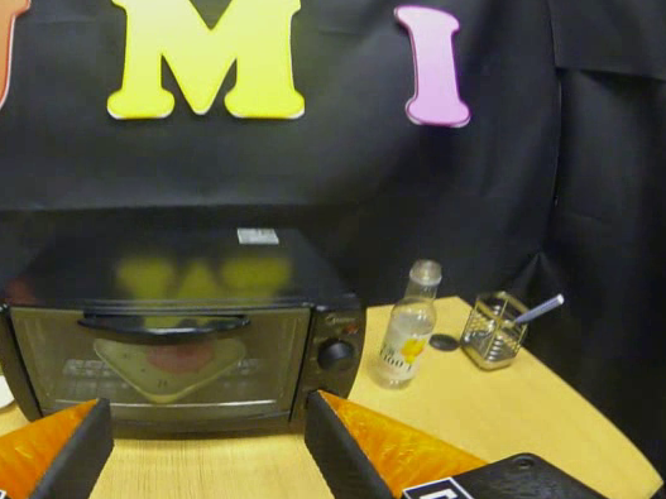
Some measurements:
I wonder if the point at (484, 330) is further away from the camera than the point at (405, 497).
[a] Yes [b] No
[a] Yes
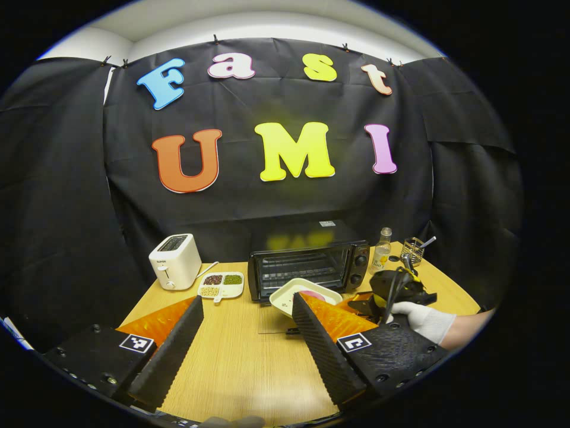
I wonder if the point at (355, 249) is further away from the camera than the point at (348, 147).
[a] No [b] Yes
[a] No
